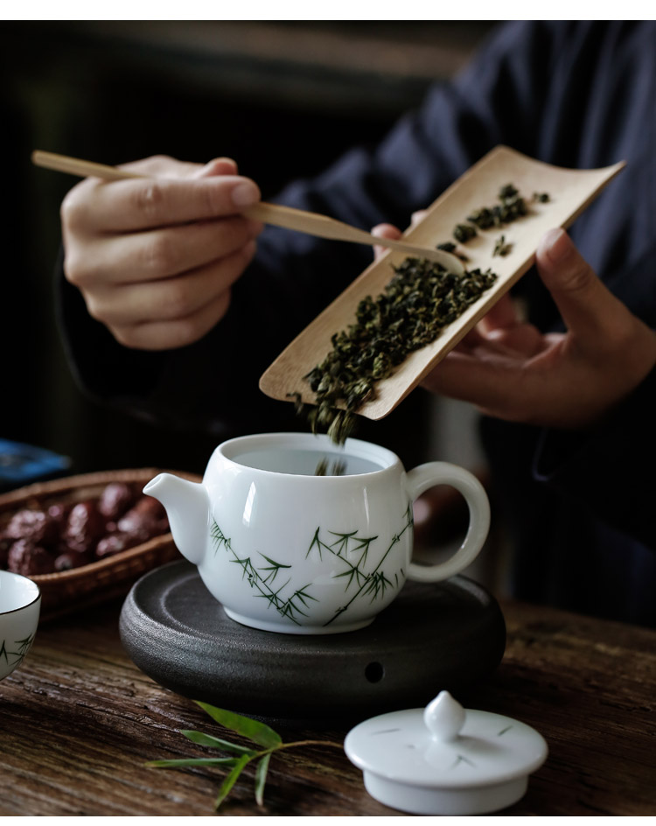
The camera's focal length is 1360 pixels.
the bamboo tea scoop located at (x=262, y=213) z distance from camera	64 centimeters
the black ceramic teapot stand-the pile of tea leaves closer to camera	the black ceramic teapot stand
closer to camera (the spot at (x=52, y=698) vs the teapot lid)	the teapot lid
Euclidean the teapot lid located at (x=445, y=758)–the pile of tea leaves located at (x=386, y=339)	20 centimeters
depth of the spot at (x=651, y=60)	86 centimeters
